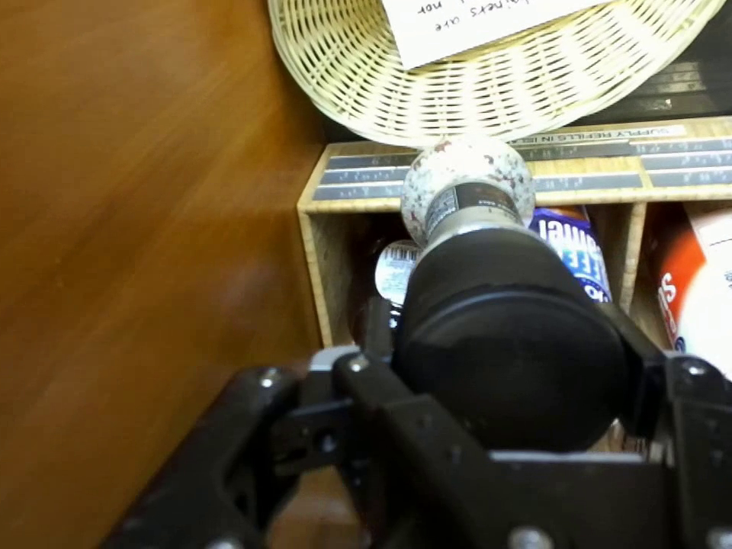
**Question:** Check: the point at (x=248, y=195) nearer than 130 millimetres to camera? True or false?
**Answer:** false

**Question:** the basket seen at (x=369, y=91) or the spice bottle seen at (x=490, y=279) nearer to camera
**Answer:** the spice bottle

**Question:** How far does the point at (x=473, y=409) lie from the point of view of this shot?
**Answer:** 13.9 centimetres

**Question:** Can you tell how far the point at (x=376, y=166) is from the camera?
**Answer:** 35.6 centimetres

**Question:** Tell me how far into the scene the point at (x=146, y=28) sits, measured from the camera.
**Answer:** 20.4 centimetres

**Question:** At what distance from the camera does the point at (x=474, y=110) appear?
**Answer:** 32.4 centimetres

